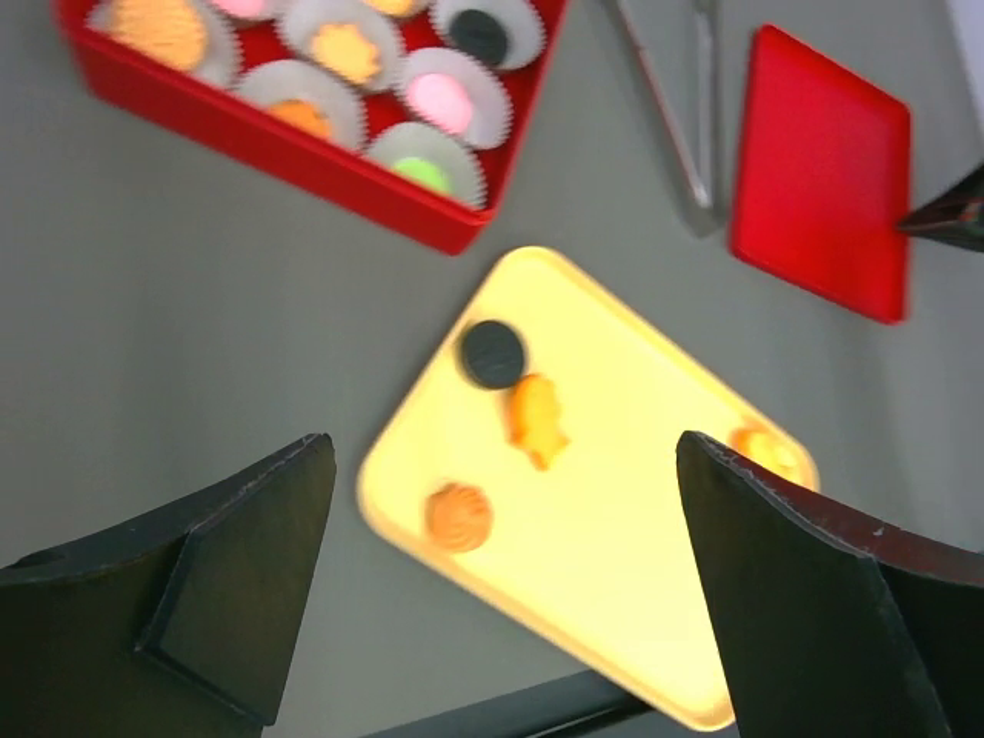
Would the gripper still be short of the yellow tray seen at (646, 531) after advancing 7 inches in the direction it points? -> no
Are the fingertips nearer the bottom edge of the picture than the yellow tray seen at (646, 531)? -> no
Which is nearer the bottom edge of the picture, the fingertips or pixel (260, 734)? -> pixel (260, 734)
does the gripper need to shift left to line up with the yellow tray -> no
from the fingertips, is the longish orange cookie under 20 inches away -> yes
